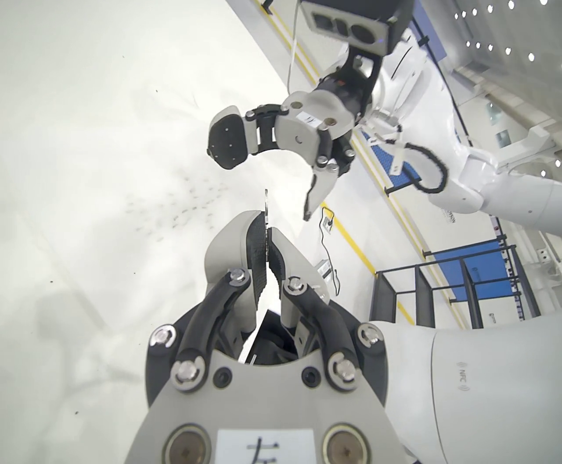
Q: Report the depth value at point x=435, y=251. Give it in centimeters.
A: about 356.1 centimeters
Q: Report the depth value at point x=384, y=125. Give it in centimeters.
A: about 23.2 centimeters
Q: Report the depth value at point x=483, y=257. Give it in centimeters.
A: about 316.0 centimeters
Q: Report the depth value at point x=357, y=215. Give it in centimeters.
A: about 236.2 centimeters
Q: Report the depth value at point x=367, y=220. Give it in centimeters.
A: about 256.1 centimeters
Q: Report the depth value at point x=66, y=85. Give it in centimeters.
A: about 20.8 centimeters
